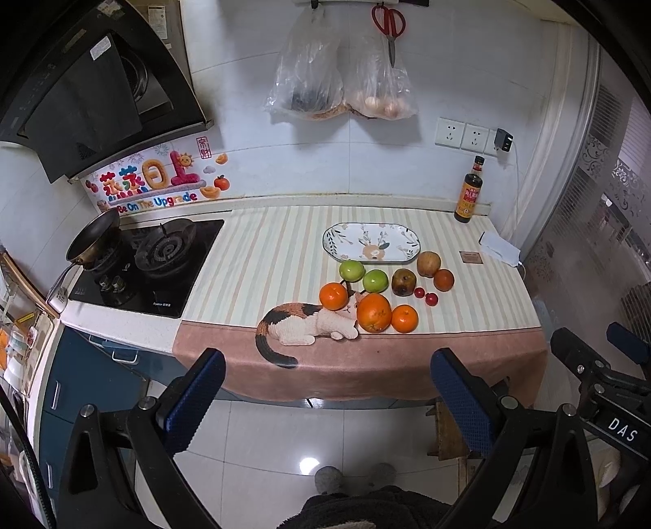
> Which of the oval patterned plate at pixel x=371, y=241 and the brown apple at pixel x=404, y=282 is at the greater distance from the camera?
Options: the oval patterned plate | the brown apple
the oval patterned plate
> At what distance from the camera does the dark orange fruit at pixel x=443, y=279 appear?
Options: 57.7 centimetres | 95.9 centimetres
57.7 centimetres
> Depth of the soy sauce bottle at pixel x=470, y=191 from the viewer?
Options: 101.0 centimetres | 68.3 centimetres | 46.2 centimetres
68.3 centimetres
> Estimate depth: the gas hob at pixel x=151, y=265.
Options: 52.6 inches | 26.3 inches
26.3 inches
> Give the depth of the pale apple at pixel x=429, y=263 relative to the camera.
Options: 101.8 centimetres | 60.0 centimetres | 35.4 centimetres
60.0 centimetres
